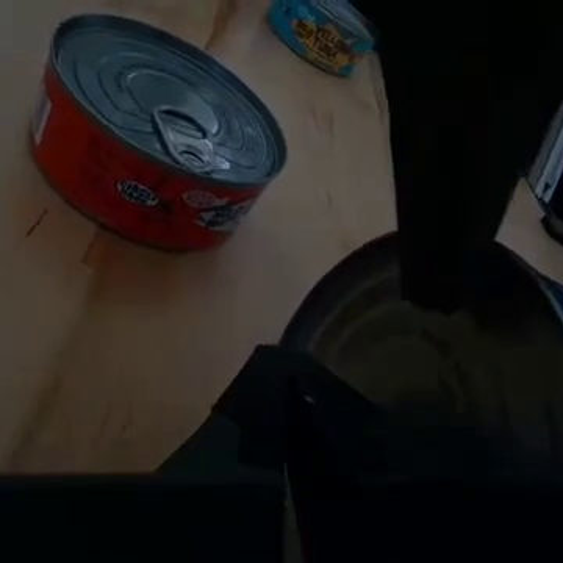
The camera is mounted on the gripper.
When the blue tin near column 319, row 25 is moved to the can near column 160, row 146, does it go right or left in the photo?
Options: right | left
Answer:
left
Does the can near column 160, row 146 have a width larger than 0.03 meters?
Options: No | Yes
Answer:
Yes
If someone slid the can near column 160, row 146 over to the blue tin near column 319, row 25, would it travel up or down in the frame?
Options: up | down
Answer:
up
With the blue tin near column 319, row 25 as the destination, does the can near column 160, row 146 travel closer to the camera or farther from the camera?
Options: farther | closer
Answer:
farther
